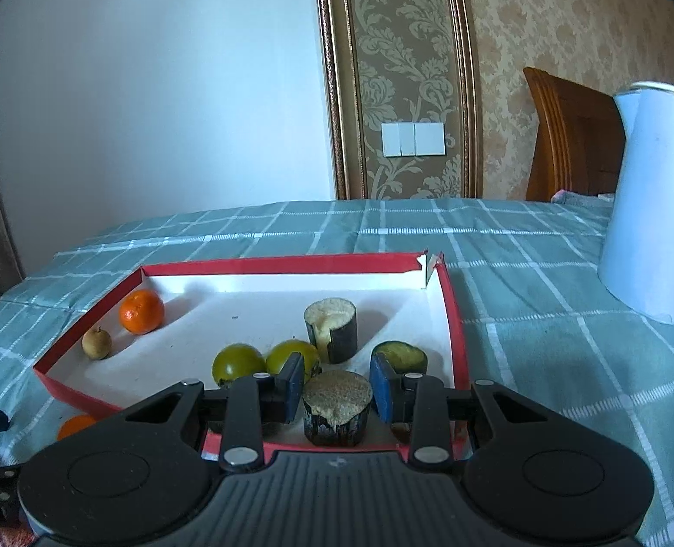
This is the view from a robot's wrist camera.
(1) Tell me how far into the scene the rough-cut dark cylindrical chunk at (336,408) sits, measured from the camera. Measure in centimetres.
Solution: 12.1 centimetres
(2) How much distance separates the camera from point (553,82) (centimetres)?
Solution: 73.7 centimetres
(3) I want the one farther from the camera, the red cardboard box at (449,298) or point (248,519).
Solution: the red cardboard box at (449,298)
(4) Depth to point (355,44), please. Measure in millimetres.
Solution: 663 millimetres
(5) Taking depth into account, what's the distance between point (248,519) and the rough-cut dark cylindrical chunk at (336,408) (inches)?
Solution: 3.3 inches
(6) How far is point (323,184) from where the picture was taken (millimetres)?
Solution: 887 millimetres
